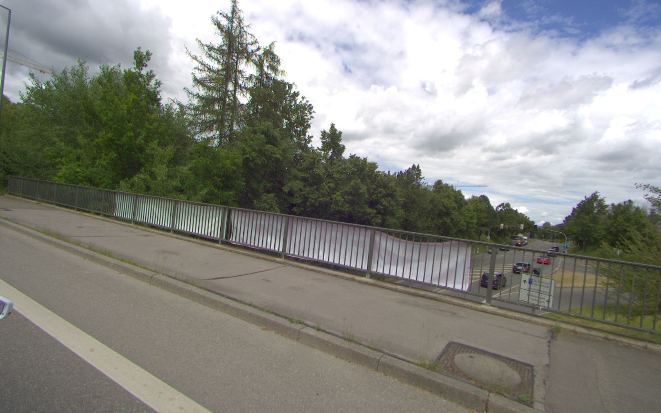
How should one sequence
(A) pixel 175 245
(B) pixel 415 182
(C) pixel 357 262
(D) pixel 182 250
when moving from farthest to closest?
(B) pixel 415 182
(A) pixel 175 245
(D) pixel 182 250
(C) pixel 357 262

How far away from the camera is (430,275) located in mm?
6237

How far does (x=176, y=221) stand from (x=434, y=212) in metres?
42.6

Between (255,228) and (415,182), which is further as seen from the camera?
(415,182)

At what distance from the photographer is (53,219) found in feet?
37.1

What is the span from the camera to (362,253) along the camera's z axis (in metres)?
6.99

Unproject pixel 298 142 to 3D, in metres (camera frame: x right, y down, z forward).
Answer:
(-3.10, -6.56, 31.68)

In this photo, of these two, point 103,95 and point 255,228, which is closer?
point 255,228

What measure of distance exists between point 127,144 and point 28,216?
5252 mm

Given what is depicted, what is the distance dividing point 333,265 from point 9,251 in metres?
6.31

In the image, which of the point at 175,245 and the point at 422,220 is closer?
the point at 175,245

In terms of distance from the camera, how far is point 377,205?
1447 inches

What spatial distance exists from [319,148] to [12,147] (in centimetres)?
1907

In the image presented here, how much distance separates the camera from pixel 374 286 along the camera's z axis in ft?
100

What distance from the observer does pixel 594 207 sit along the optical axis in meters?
78.5

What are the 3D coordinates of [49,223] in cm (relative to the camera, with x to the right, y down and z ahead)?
(-846, 24, 1017)

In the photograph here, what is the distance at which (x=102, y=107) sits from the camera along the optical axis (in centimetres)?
1776

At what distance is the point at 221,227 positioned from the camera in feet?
29.3

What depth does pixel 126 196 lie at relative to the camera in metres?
11.8

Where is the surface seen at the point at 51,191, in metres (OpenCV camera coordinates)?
(-12.56, -1.05, 15.20)

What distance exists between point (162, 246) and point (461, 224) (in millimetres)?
50800

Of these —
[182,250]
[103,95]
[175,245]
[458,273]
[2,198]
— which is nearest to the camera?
[458,273]

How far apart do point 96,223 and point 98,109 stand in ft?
30.6
